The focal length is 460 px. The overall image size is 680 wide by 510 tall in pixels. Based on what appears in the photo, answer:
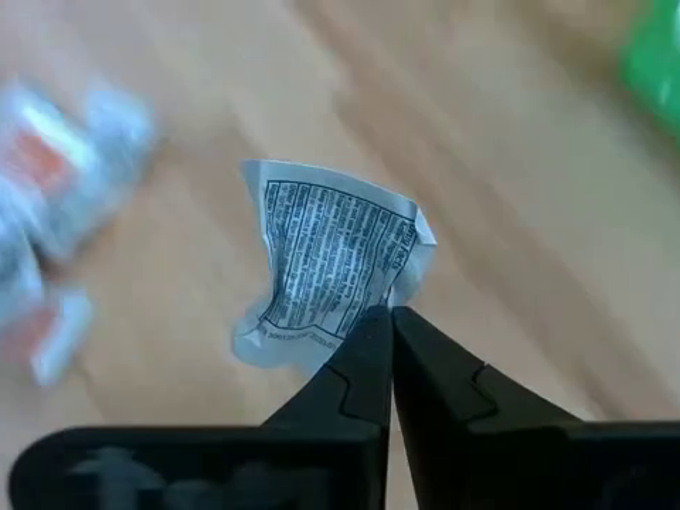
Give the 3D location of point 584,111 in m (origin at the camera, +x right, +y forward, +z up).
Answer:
(0.092, 0.168, 0.054)

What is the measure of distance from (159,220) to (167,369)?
0.050 metres

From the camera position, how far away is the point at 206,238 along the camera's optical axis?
0.159 metres

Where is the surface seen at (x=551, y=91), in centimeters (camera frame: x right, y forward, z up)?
(8.0, 17.0, 6.2)

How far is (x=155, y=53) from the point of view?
0.172m

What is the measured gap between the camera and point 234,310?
15.4 centimetres

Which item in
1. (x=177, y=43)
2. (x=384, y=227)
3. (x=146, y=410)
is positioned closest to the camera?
(x=384, y=227)

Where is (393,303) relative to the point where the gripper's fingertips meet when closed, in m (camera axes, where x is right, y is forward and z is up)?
(-0.001, 0.010, 0.005)

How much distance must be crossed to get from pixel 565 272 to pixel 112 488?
155mm

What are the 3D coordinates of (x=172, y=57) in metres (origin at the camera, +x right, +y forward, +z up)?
(-0.062, 0.171, 0.073)

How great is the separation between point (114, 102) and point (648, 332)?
202mm

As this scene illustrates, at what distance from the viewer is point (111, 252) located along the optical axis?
0.517ft

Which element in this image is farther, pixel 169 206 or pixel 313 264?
pixel 169 206

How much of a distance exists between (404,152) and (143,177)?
9.2 cm

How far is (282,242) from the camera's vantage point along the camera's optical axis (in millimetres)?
121

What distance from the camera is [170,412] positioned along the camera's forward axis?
14.8cm

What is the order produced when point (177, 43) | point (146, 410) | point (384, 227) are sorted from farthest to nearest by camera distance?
1. point (177, 43)
2. point (146, 410)
3. point (384, 227)

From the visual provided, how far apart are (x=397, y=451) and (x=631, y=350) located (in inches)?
3.39

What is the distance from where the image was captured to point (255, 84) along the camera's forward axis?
0.556 ft

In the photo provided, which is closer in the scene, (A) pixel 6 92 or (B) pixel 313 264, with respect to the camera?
(B) pixel 313 264

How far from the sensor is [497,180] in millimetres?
163

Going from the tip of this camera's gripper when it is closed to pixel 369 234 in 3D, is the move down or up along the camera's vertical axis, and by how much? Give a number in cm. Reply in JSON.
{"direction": "up", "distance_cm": 2.3}

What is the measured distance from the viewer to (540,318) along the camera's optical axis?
154mm

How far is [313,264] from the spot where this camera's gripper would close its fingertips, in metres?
0.028

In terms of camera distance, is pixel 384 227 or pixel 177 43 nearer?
pixel 384 227

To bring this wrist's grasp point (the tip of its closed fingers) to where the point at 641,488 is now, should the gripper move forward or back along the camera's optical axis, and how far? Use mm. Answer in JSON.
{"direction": "back", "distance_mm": 73}

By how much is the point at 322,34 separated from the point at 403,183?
0.066 meters
